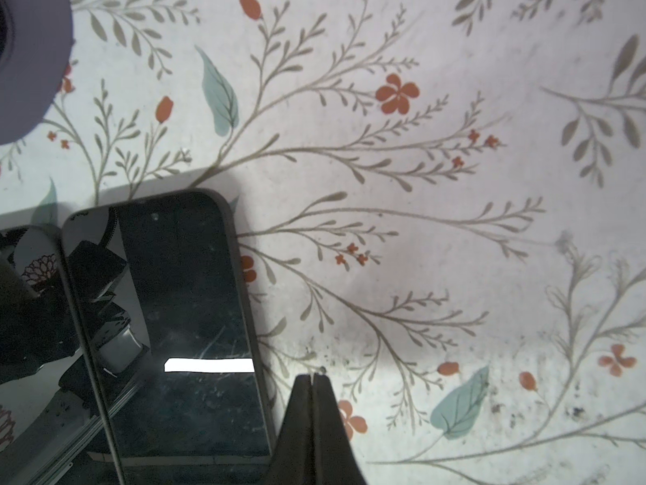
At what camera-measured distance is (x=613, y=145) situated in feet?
0.328

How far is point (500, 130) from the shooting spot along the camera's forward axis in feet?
0.333

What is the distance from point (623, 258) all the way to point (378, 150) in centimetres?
9.8

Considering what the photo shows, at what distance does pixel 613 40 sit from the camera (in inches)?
3.77

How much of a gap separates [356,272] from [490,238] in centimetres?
5.2

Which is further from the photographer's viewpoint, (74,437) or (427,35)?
(74,437)

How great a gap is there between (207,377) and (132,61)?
124mm

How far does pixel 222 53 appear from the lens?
0.338ft

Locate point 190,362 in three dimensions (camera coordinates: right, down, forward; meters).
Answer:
(-0.054, 0.046, 0.111)

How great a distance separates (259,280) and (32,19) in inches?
5.35

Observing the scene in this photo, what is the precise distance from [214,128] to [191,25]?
0.037 metres

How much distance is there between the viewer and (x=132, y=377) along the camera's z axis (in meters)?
0.114

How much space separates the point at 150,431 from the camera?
117mm

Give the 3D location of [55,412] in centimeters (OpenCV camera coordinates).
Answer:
(-11.9, 7.1, 11.9)

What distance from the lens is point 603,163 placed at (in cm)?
10.1

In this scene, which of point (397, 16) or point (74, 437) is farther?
point (74, 437)

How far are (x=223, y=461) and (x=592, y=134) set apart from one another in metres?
0.187

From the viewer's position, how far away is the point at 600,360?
11.0 centimetres

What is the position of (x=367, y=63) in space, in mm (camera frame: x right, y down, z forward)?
(16, -63, 101)

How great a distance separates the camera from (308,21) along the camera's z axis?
0.100m
